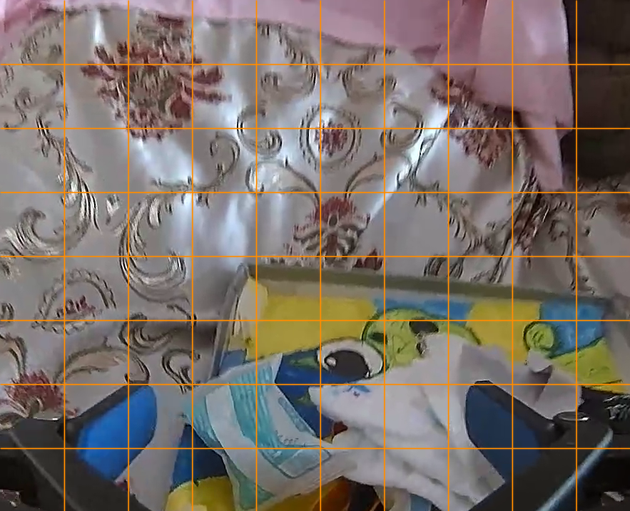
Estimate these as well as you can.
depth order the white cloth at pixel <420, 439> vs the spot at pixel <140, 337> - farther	the spot at pixel <140, 337>
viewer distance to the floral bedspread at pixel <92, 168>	17.7 in
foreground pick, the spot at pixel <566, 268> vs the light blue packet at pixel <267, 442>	the light blue packet at pixel <267, 442>
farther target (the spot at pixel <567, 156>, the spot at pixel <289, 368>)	the spot at pixel <567, 156>
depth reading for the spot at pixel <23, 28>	22.7 in
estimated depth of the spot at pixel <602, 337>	17.8 in
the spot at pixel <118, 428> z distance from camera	4.6 in
